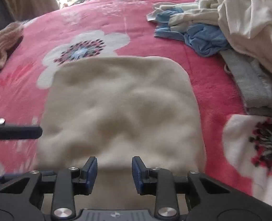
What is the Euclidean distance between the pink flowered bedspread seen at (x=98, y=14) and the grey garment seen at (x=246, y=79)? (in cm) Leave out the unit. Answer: 54.7
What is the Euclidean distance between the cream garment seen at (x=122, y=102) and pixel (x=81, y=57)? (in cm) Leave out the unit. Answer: 24.7
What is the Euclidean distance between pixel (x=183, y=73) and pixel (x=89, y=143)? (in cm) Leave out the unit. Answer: 18.1
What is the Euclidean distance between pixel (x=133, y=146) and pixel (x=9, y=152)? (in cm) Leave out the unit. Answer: 24.4
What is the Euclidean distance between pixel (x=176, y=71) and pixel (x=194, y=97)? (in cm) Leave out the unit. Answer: 6.1
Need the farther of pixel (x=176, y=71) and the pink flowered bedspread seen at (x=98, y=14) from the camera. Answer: pink flowered bedspread seen at (x=98, y=14)
